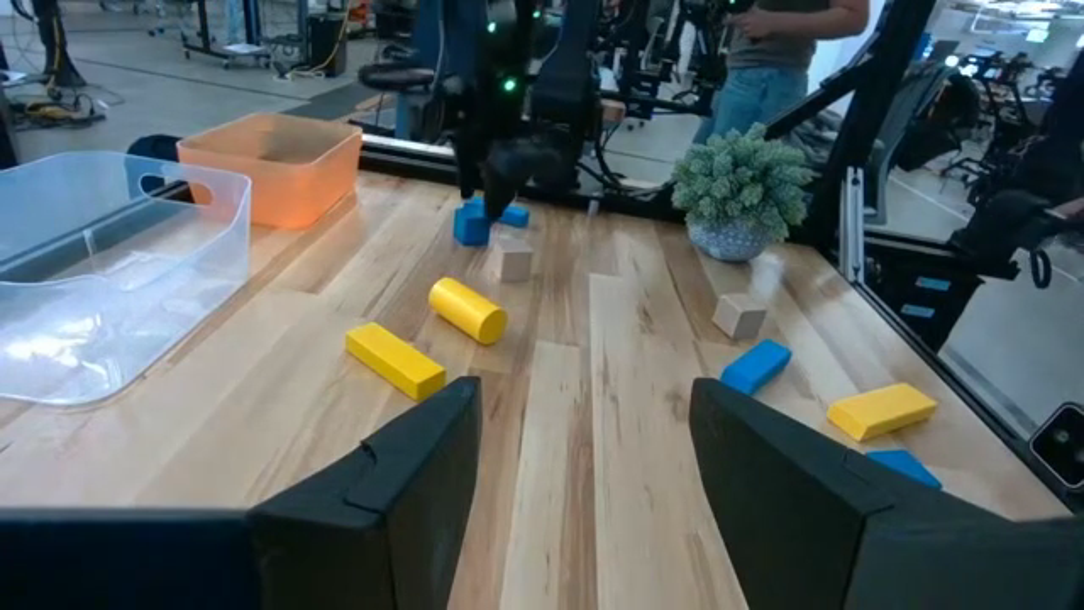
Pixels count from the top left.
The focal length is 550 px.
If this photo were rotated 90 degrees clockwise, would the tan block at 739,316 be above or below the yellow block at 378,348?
Below.
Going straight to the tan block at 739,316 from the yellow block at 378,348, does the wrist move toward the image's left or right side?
Right.
